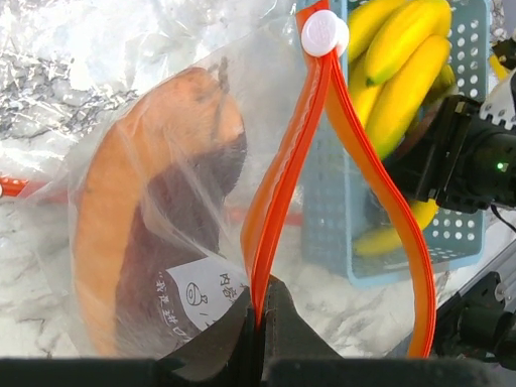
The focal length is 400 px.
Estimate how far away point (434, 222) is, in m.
0.492
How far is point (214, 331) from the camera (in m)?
0.094
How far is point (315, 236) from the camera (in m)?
0.392
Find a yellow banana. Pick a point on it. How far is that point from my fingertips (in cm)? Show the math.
Where the fingertips would meet: at (264, 289), depth ≈ 14.9 cm
Yellow banana: at (422, 17), depth ≈ 34.6 cm
Ahead = object depth − fingertip depth = 34.6 − 14.9 = 19.7 cm
Right of the fingertips ≈ 13.0 cm
Down from the fingertips ≈ -21.5 cm
Straight-line distance = √(ahead² + right² + down²) = √(19.7² + 13.0² + (-21.5)²) = 31.9 cm
